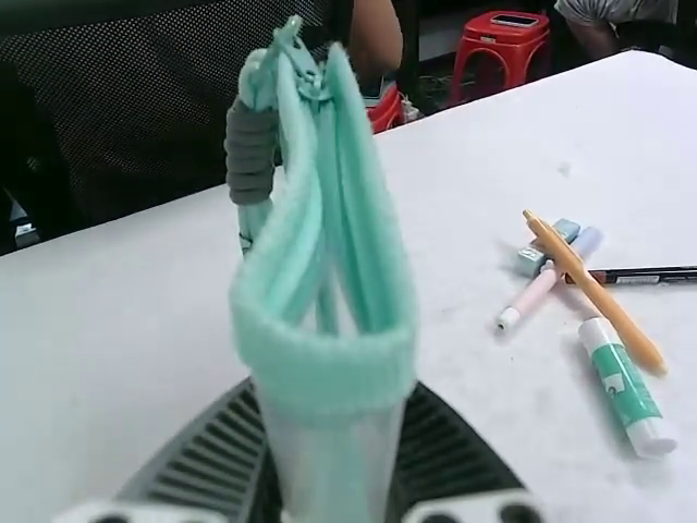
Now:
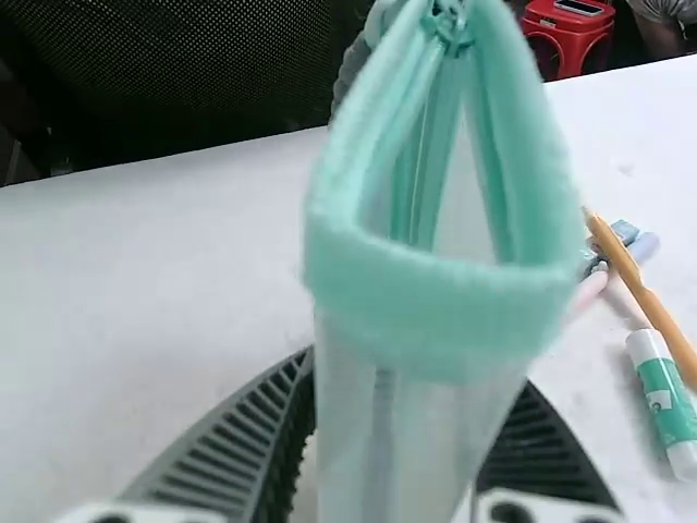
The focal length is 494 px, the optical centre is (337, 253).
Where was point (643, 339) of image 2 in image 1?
[593, 328]
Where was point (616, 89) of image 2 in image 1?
[549, 95]
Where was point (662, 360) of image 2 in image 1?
[612, 345]
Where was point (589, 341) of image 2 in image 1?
[546, 336]
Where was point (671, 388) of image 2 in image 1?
[623, 371]
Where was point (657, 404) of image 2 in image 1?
[612, 388]
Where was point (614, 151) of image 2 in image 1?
[552, 154]
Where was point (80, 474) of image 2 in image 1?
out of view
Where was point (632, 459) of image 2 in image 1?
[597, 444]
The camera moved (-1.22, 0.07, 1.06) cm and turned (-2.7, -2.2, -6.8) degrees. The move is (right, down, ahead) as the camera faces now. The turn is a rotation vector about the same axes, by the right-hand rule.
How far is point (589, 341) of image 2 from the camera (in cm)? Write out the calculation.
In image 1: (546, 336)
Lens distortion: small
Corrected for the turn = (546, 336) rotated by (2.7, 2.2, 6.8) degrees = (557, 339)
Parallax in x = 557 - 589 = -32 px
Pixels from centre = 557 - 337 = 220 px
Depth = (focal length × move right - pixels from centre × move ahead) / parallax = (494 × (-1.22) - 220 × 1.06) / (-32) = (-602.68 - 233.2) / (-32) = -835.88 / (-32) = 26.1 cm
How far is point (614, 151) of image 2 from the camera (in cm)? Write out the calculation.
In image 1: (552, 154)
Lens distortion: small
Corrected for the turn = (552, 154) rotated by (2.7, 2.2, 6.8) degrees = (589, 156)
Parallax in x = 589 - 614 = -25 px
Pixels from centre = 589 - 337 = 252 px
Depth = (focal length × move right - pixels from centre × move ahead) / parallax = (494 × (-1.22) - 252 × 1.06) / (-25) = (-602.68 - 267.12) / (-25) = -869.8 / (-25) = 34.8 cm
